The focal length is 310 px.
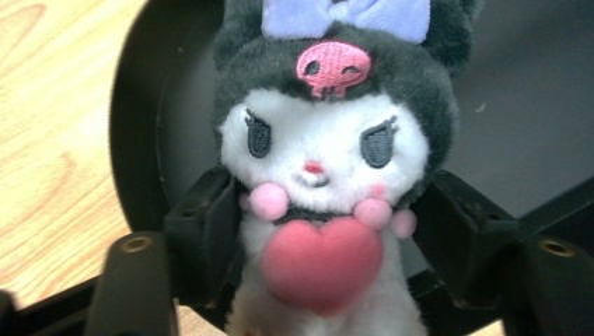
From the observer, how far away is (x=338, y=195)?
0.229ft

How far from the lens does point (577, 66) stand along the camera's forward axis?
12.3cm

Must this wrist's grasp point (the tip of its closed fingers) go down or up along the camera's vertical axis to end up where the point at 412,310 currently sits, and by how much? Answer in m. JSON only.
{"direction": "down", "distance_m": 0.025}

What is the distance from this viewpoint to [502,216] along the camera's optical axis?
6.7cm

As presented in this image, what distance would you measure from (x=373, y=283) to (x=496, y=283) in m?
0.026

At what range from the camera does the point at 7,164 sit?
133mm

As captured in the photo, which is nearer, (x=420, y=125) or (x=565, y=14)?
(x=420, y=125)

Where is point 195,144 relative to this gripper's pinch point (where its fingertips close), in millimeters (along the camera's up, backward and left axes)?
(18, -18, 53)

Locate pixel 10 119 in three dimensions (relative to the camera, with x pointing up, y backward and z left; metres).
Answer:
(0.021, -0.132, 0.126)

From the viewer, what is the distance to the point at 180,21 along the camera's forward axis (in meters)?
0.115

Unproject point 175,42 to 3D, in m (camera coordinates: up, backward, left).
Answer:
(0.049, -0.119, 0.048)

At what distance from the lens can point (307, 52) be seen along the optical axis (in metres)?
0.071

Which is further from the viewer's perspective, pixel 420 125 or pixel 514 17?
pixel 514 17

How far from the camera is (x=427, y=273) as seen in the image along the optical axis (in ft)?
0.415

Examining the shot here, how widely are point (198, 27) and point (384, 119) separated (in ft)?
0.311

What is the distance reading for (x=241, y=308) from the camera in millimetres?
72

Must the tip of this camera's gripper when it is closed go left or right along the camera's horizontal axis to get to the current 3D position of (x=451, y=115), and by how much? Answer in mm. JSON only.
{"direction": "right", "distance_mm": 26}

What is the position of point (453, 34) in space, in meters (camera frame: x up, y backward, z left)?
(0.035, -0.078, -0.040)

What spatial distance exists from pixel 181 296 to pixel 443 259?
64 mm

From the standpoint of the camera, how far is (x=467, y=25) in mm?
77

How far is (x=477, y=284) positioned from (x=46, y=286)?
167mm

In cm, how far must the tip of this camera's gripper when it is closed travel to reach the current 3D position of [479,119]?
7.2

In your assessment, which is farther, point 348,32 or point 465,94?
point 465,94

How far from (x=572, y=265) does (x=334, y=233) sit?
0.045 metres

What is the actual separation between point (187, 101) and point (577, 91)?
0.161 metres
